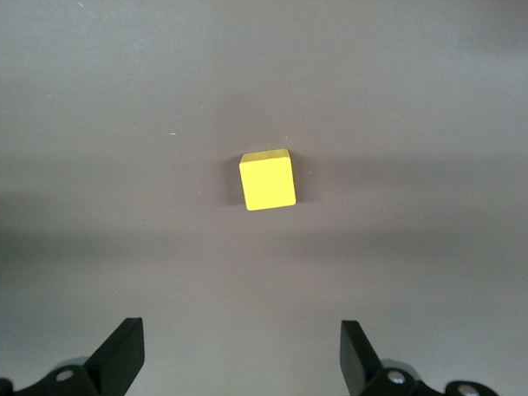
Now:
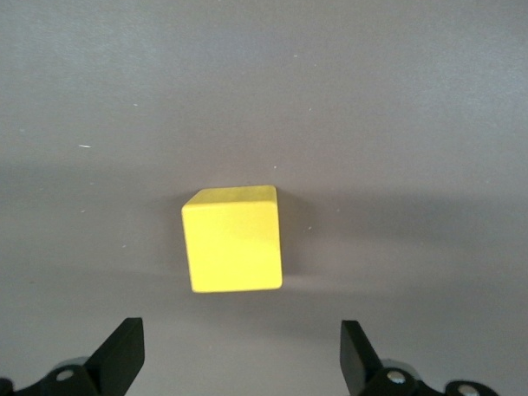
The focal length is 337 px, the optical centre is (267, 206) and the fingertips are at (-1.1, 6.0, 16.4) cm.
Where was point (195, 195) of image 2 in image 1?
[242, 157]
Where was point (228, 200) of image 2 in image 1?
[263, 158]
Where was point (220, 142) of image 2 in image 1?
[253, 125]
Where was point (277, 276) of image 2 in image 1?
[293, 197]
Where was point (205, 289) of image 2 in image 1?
[254, 209]
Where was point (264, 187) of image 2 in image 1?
[281, 150]
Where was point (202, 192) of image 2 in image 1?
[245, 156]
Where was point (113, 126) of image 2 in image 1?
[188, 120]
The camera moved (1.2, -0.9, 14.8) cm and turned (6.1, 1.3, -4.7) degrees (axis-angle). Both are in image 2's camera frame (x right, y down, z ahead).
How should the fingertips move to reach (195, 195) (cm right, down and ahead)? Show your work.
Same point in image 1: (242, 157)
Lens distortion: small
Corrected for the turn = (242, 157) rotated by (-6.1, -1.3, 4.7) degrees = (237, 191)
Parallax in x = 237 - 195 = 42 px
Pixels from centre = 237 - 267 = -30 px
Depth = (focal length × move right - pixels from centre × move ahead) / parallax = (337 × 1.2 - (-30) × 14.8) / 42 = (404.4 - (-444)) / 42 = 848.4 / 42 = 20.2 cm
Right of the camera = (x - centre x) × depth / focal length = (195 - 267) × 20.2 / 337 = -4.3 cm
Down from the camera = (y - centre y) × depth / focal length = (195 - 206) × 20.2 / 337 = -0.7 cm
From the fingertips = (right, down, depth) - fingertips = (-4.3, -0.7, 20.2) - (-1.1, 6.0, 16.4) = (-3.2, -6.7, 3.8) cm
Is that point where the fingertips would close? no
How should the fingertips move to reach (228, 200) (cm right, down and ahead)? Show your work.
Same point in image 1: (263, 158)
Lens distortion: small
Corrected for the turn = (263, 158) rotated by (-6.1, -1.3, 4.7) degrees = (258, 194)
Parallax in x = 258 - 228 = 30 px
Pixels from centre = 258 - 267 = -9 px
Depth = (focal length × move right - pixels from centre × move ahead) / parallax = (337 × 1.2 - (-9) × 14.8) / 30 = (404.4 - (-133.2)) / 30 = 537.6 / 30 = 17.9 cm
Right of the camera = (x - centre x) × depth / focal length = (228 - 267) × 17.9 / 337 = -2.1 cm
Down from the camera = (y - centre y) × depth / focal length = (200 - 206) × 17.9 / 337 = -0.3 cm
From the fingertips = (right, down, depth) - fingertips = (-2.1, -0.3, 17.9) - (-1.1, 6.0, 16.4) = (-1.0, -6.3, 1.5) cm
Is that point where the fingertips would close? no
